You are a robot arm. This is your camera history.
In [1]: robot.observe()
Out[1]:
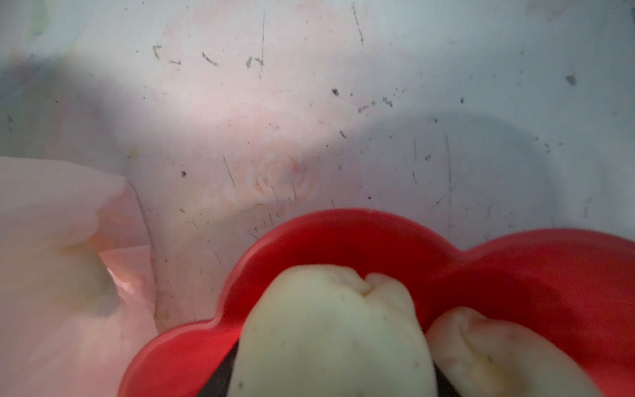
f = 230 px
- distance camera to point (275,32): 12 cm
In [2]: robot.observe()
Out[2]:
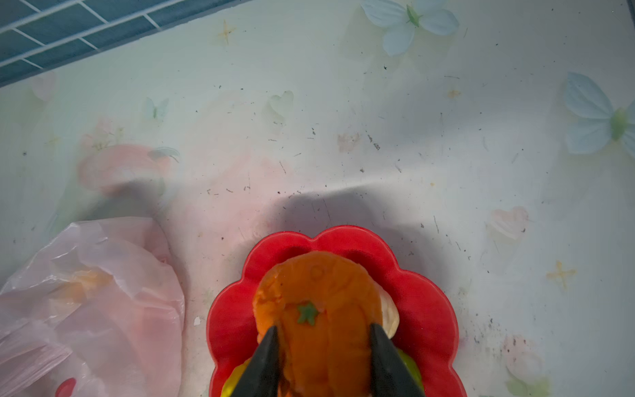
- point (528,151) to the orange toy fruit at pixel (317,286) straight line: 29 cm
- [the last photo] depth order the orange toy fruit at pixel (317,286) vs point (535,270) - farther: point (535,270)
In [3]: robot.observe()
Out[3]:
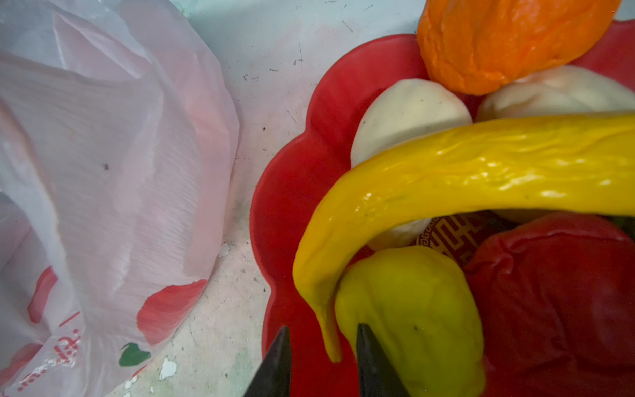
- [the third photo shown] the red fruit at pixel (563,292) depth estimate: 8 cm
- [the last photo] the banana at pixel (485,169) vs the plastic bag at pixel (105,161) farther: the plastic bag
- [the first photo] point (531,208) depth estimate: 11 cm
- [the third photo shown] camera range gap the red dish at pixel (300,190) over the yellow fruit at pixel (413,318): 6 cm
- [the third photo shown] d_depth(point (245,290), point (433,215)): 10 cm
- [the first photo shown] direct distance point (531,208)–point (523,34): 8 cm
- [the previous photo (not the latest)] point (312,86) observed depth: 31 cm
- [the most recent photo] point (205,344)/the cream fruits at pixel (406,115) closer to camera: the cream fruits at pixel (406,115)
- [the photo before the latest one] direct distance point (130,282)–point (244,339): 13 cm
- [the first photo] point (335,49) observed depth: 12 cm
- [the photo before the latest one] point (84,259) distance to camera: 25 cm
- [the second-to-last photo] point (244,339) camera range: 26 cm
